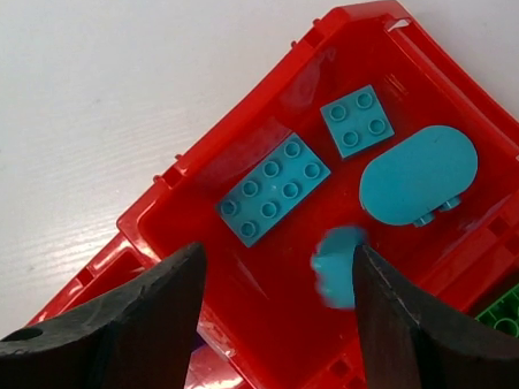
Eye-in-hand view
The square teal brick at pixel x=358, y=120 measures 1.2 inches across.
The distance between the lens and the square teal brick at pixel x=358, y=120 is 9.7 inches.
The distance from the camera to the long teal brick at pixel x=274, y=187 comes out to 9.9 inches.
